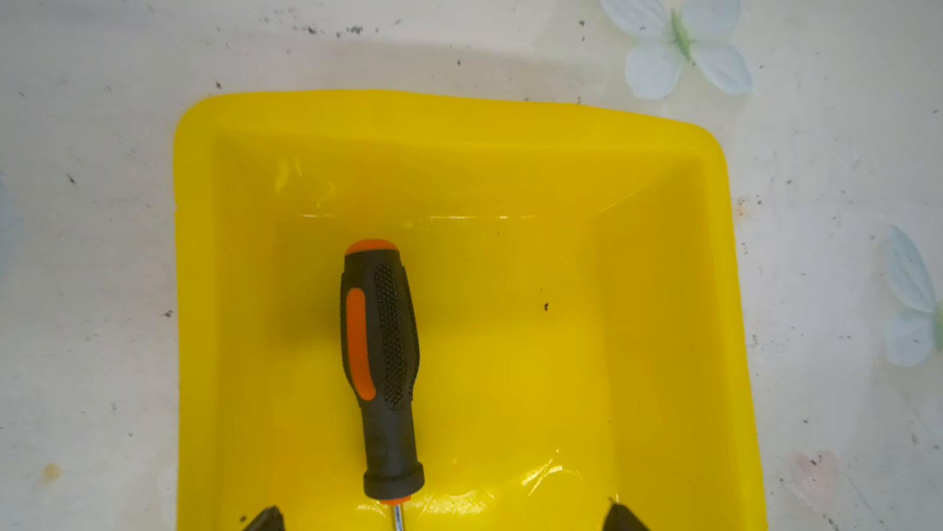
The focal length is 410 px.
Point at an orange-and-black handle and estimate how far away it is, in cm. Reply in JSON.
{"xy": [378, 323], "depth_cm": 15.5}
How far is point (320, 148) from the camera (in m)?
0.138
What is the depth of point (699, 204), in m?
0.143
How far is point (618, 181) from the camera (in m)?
0.165
